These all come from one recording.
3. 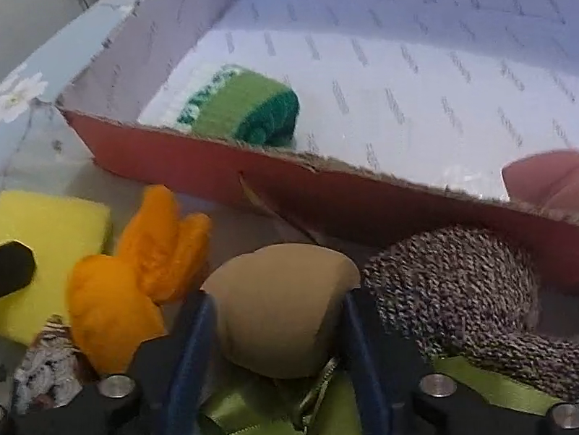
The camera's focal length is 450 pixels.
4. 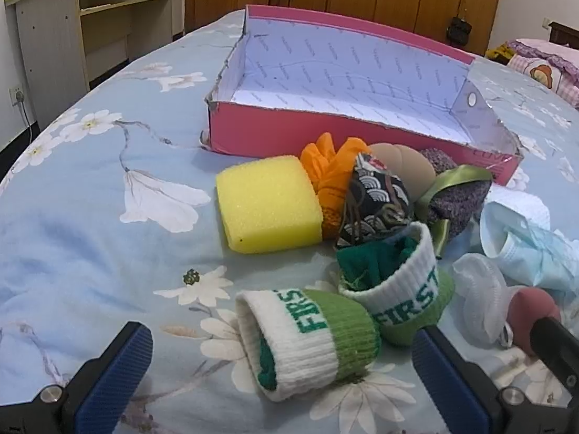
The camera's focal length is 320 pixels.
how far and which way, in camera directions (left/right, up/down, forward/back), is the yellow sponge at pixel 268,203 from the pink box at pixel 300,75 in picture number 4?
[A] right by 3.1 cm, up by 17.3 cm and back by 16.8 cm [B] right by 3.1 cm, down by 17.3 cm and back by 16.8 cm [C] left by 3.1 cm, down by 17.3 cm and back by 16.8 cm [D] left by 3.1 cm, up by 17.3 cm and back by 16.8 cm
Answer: [C] left by 3.1 cm, down by 17.3 cm and back by 16.8 cm
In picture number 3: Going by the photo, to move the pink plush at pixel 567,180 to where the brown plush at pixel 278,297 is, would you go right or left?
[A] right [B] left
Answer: [B] left
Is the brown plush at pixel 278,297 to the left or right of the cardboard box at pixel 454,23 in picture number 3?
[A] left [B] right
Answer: [A] left
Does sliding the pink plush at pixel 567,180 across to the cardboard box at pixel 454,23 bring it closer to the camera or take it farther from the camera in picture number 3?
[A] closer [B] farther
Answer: [B] farther
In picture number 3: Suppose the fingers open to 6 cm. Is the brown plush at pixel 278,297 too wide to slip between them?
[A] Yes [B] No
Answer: [B] No
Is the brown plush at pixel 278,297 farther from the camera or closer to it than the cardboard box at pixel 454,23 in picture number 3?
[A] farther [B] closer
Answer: [B] closer
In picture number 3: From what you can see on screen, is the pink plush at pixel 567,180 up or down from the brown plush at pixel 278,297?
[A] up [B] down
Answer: [A] up
